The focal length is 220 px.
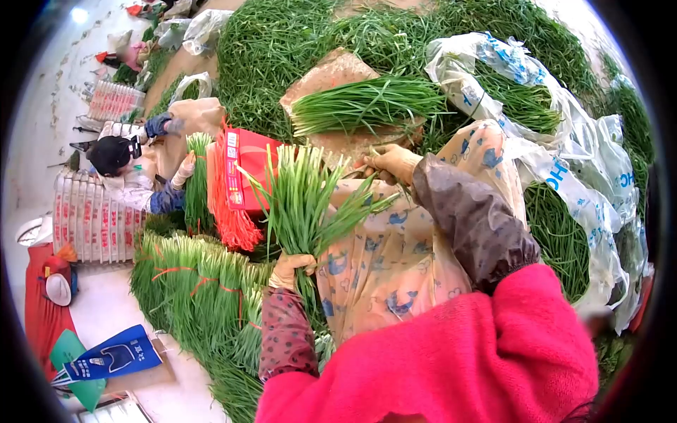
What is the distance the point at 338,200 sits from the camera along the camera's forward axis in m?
0.502

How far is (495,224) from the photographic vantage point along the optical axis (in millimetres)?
226

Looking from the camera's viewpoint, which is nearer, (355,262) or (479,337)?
(479,337)

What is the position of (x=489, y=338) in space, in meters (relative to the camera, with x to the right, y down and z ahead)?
(0.152, 0.121, 0.142)

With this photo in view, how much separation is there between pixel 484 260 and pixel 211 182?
2.469 feet

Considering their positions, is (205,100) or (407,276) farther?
(205,100)

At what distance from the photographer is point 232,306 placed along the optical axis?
0.593 meters

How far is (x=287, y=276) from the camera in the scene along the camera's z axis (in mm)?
440

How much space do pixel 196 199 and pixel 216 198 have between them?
0.316m

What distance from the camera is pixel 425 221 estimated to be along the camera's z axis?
1.550ft

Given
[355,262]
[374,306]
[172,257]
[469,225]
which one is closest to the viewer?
[469,225]

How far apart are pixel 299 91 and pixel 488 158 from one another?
25.49 inches

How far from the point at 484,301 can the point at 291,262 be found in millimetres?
355

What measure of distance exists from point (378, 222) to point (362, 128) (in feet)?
0.909

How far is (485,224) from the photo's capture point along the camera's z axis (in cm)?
23.1

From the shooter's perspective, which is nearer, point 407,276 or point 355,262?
point 407,276

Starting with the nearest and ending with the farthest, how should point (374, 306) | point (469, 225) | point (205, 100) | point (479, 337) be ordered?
point (479, 337)
point (469, 225)
point (374, 306)
point (205, 100)

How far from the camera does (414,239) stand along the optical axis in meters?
0.447

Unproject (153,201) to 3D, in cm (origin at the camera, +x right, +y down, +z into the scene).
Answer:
(-89.2, -6.2, 80.5)

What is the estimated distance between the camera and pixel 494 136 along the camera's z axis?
0.332 meters

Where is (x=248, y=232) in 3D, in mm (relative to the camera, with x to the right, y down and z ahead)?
(-256, 58, 624)

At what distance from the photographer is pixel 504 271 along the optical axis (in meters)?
0.195

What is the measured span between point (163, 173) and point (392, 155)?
1.132m
